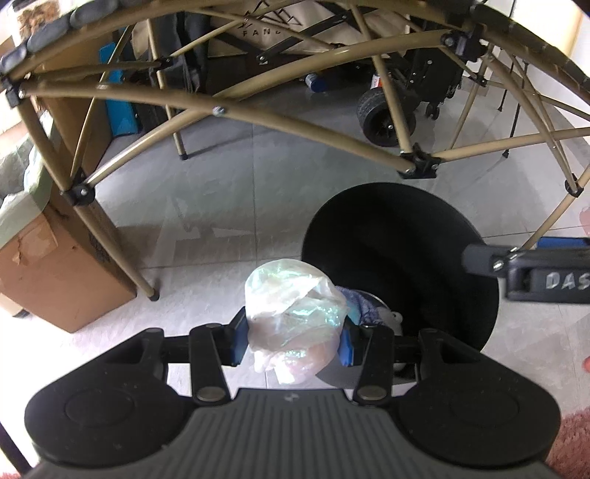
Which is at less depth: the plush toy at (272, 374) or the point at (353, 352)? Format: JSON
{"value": null}
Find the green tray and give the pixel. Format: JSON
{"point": null}
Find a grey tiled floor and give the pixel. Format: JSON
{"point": [207, 206]}
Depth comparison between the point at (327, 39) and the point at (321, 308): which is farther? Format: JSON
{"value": "point at (327, 39)"}
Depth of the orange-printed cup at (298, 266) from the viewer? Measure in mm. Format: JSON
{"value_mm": null}
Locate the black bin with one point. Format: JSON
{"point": [398, 235]}
